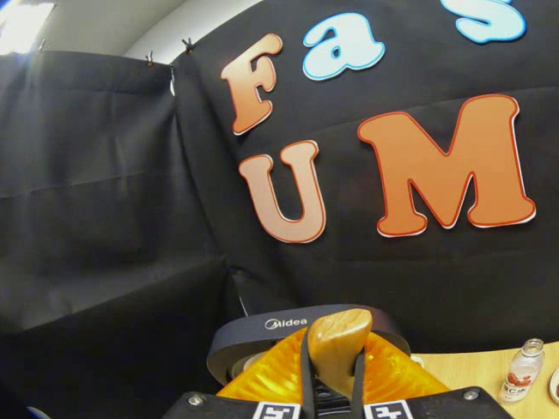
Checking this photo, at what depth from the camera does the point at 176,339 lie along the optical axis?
709 millimetres

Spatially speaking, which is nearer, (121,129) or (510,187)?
(510,187)

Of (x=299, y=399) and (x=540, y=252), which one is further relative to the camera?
(x=540, y=252)

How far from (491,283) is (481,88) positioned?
45.8 cm

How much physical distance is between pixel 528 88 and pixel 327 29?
1.612 ft

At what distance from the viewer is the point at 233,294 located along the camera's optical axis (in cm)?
90.6

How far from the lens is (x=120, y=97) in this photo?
78.2 cm

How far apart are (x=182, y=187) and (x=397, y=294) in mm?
745

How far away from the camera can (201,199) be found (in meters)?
0.93

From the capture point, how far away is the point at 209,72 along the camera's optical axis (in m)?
0.82

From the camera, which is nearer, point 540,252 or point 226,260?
point 540,252

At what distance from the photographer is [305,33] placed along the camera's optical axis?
22.95 inches

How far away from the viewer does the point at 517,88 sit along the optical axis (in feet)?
1.07

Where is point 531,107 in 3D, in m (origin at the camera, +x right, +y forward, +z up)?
(0.457, 0.317, 0.221)

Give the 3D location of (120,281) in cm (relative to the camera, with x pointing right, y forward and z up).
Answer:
(-45.2, 65.5, -22.1)

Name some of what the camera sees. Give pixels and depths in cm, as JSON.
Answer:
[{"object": "small bottle", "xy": [519, 371], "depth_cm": 23.7}, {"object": "wooden spoon", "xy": [339, 345], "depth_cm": 10.4}]

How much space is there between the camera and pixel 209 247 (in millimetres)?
895

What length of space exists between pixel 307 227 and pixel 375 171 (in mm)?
247
